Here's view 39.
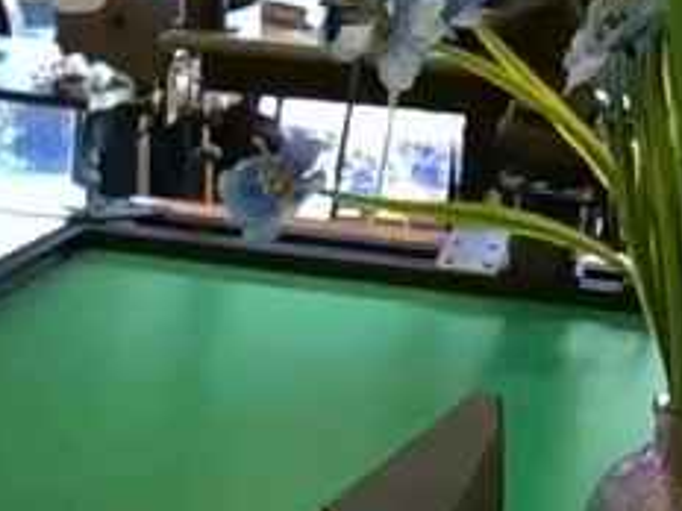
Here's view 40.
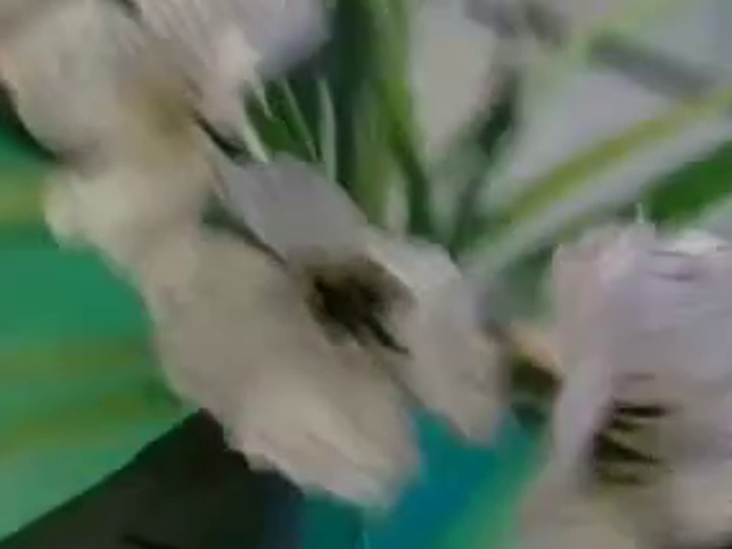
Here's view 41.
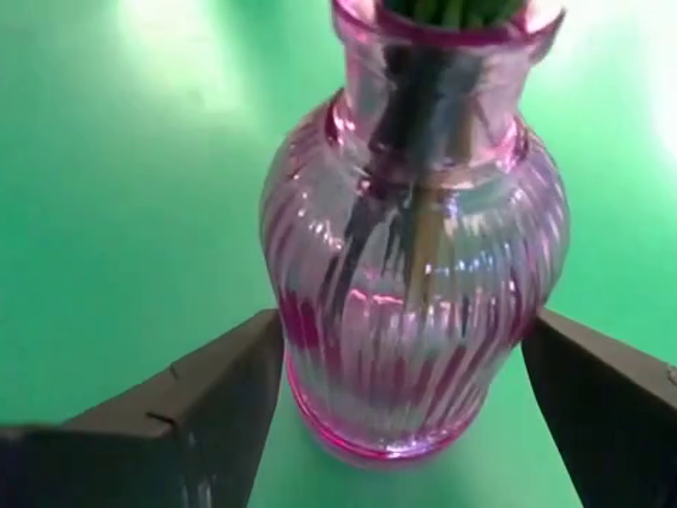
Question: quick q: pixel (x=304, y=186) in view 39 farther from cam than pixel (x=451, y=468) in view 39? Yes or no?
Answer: yes

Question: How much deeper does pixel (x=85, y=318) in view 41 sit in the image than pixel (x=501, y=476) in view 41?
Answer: I'd say 40 mm.

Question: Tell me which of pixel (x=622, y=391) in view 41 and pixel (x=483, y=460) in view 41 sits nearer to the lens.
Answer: That's pixel (x=622, y=391) in view 41.

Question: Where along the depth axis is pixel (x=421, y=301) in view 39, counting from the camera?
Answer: Approximately 717 mm.

